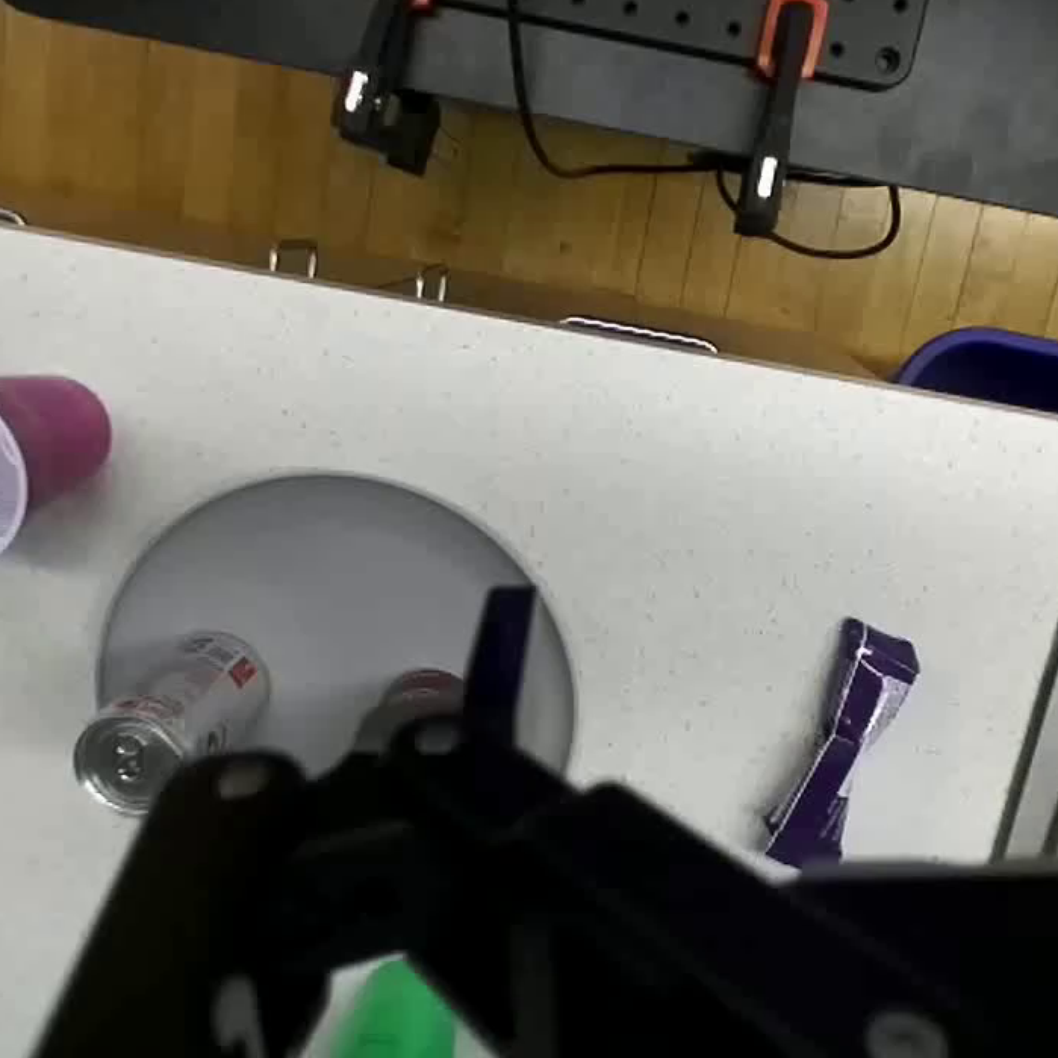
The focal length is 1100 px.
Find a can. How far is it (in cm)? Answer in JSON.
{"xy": [186, 712], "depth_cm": 52.9}
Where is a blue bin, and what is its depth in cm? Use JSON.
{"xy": [980, 364], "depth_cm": 97.0}
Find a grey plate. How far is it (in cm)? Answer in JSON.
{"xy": [321, 563], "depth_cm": 60.1}
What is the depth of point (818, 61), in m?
0.541
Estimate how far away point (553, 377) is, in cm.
57.9
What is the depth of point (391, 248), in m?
1.414
